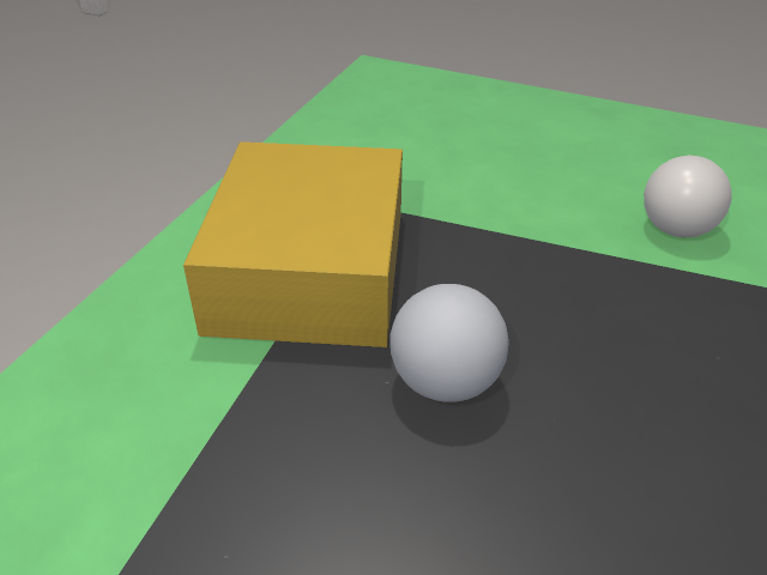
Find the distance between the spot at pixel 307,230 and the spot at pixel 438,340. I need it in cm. 12.7 centimeters
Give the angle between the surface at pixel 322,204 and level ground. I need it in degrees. 0°
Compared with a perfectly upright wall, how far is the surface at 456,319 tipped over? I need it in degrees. 66°
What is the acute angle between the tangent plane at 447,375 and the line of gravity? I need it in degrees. 12°
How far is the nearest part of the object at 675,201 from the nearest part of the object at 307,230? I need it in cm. 18.9 centimeters
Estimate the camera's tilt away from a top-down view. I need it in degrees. 50°
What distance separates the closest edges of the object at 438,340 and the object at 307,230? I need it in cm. 1.3 centimeters
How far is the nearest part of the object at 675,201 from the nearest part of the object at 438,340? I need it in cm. 19.3 centimeters
